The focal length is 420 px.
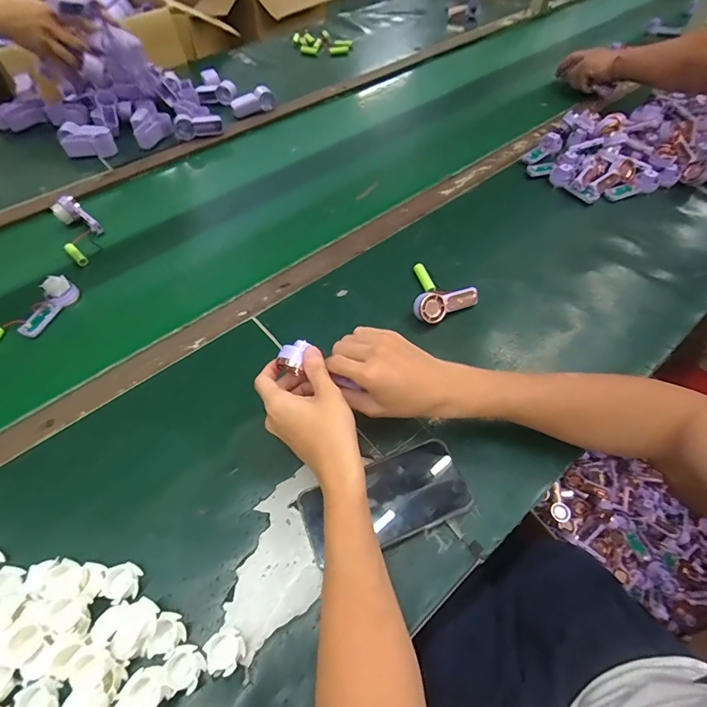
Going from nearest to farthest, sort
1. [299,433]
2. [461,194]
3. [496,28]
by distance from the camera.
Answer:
1. [299,433]
2. [461,194]
3. [496,28]

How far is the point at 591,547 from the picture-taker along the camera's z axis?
90.6 cm

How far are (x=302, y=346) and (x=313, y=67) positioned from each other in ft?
3.33

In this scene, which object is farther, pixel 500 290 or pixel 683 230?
pixel 683 230

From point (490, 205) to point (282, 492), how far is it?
1.829ft

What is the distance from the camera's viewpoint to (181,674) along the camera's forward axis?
0.34 metres

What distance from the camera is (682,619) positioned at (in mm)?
898

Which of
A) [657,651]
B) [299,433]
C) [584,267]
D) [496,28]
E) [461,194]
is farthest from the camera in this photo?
[496,28]

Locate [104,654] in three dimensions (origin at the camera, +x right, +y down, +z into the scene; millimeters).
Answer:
(-197, 238, 328)

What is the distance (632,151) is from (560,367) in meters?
0.49

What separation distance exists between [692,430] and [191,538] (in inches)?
18.91

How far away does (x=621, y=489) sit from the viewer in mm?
965

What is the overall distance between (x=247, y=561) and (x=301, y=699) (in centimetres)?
11.8

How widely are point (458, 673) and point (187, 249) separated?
0.73m

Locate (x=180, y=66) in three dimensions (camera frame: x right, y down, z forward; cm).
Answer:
(-45.6, -75.6, 109.4)

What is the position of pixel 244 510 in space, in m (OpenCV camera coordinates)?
(-0.111, 0.160, 0.423)

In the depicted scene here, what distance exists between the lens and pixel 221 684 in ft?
1.12

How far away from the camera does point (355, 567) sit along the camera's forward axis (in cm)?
33.6

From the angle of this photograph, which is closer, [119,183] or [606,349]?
[606,349]

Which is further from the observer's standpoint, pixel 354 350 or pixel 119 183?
pixel 119 183

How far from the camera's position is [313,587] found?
385 mm

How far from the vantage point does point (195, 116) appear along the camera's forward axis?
2.777 ft

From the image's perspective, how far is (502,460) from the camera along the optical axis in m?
0.47
